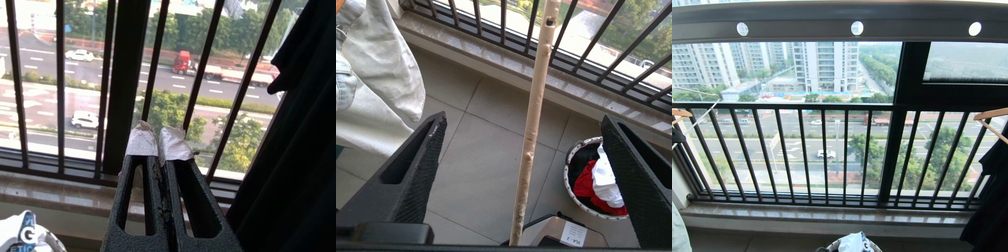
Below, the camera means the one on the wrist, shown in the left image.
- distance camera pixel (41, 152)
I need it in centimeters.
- approx. 117.5 centimeters
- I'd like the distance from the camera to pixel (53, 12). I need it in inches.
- approx. 33.5 inches
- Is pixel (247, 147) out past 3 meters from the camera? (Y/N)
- N
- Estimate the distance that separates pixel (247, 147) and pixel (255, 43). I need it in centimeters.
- approx. 38.2 centimeters
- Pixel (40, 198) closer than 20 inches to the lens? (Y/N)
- N
